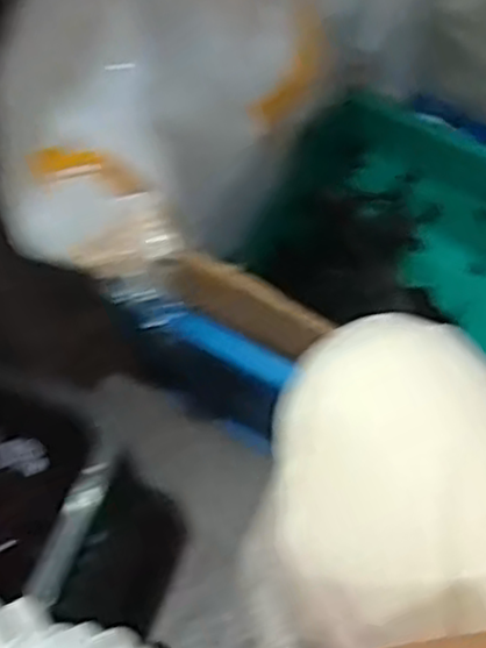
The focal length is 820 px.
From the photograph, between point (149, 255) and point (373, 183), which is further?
point (373, 183)

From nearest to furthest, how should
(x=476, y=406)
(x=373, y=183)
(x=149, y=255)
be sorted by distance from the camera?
1. (x=476, y=406)
2. (x=149, y=255)
3. (x=373, y=183)

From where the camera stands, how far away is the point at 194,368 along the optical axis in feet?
2.624

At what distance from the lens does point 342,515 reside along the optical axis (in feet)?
1.394

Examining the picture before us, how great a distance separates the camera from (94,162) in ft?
1.988

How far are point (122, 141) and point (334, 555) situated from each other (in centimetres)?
34.5

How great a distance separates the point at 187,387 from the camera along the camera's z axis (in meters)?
0.806

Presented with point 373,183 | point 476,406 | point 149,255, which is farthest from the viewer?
point 373,183

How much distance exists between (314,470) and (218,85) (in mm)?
400

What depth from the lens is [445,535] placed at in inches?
15.50

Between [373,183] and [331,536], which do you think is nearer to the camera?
[331,536]

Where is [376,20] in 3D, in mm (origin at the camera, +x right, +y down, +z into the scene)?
(130, -290, 809)

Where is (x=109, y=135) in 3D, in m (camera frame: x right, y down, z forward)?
(-0.094, -0.133, 0.611)

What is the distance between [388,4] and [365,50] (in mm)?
46

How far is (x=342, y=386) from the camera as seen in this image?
0.428 m

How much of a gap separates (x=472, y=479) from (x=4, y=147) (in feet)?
1.297

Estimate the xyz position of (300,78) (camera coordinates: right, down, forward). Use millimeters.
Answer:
(55, -226, 784)

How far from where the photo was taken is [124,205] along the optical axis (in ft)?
1.953

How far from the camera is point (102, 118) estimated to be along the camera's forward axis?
0.606 m

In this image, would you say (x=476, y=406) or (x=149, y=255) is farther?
(x=149, y=255)

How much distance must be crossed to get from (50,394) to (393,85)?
611 millimetres

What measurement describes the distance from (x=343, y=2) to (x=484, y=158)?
239 millimetres

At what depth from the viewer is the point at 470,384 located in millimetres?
412
